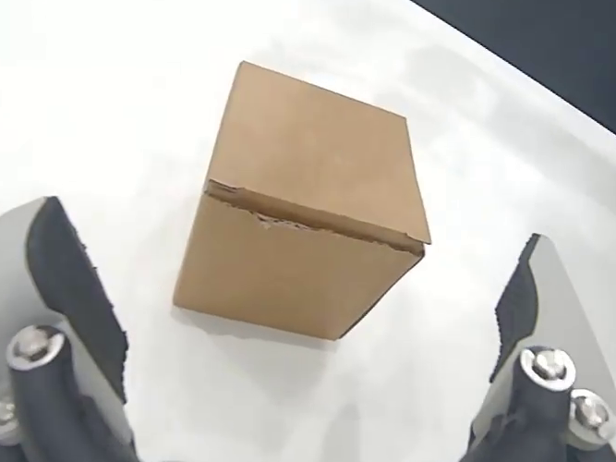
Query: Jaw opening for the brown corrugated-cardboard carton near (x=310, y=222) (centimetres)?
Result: Probably around 8.1 centimetres.
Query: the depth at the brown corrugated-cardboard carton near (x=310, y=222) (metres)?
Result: It's roughly 0.157 metres from the lens.
